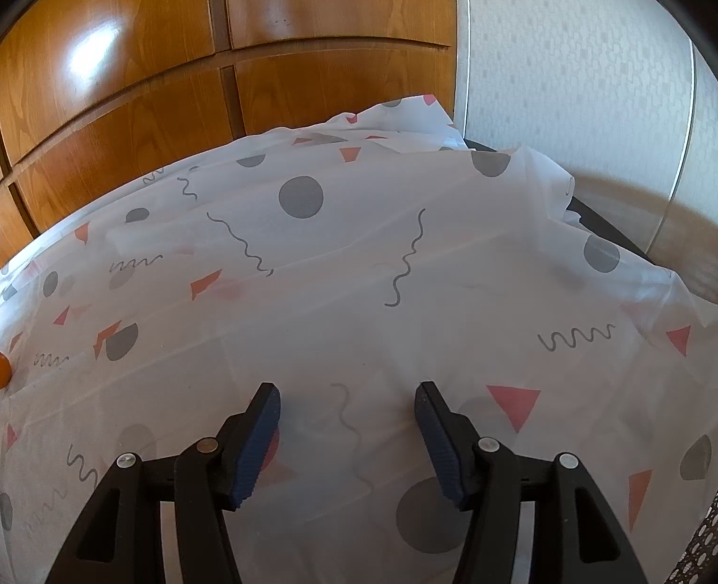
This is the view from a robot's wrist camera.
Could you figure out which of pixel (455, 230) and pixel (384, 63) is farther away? Pixel (384, 63).
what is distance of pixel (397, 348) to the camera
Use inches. ~5 inches.
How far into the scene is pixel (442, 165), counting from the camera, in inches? ~7 inches.
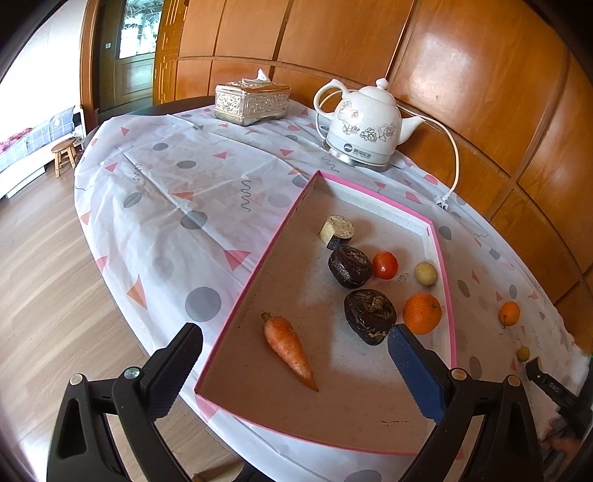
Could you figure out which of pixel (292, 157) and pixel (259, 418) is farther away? Pixel (292, 157).
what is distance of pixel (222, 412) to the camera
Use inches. ~5 inches.
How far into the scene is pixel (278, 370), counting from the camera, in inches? ~6 inches.
